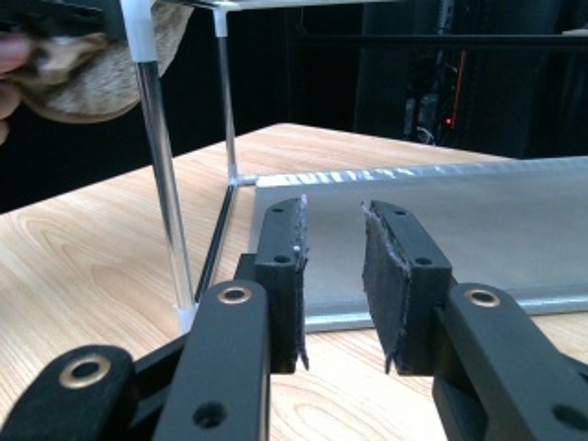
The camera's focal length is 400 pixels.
Of point (399, 129) and point (76, 311), which has the smaller depth? Answer in a sentence. Point (399, 129) and point (76, 311) differ in depth, and the closer of them is point (76, 311).
Between point (353, 113) and point (502, 192), what's closest to the camera? Answer in a sentence. Comparing point (353, 113) with point (502, 192), the nearer to the camera is point (502, 192).
Who's farther from the camera here, point (550, 81) or point (144, 201)? Answer in a sentence. Given point (550, 81) and point (144, 201), the farther one from the lens is point (550, 81).
How far into the scene is point (436, 22), counting from the camera, in meters? Answer in a sentence. The range from the camera to point (436, 22) is 1.84 meters.
what's the real distance point (550, 81) to point (436, 22)
(in meters) Answer in a sentence. A straight line from point (550, 81) to point (436, 22) would be 0.62 meters long.
What is the true 3D distance from point (144, 201) to point (76, 311), in meters? Answer in a sentence. As the crow flies, point (144, 201) to point (76, 311) is 0.19 meters.
Let me check the distance from point (353, 113) to point (399, 129). (in meters) Answer in a sentence. The direct distance between point (353, 113) and point (399, 129) works out to 0.22 meters.
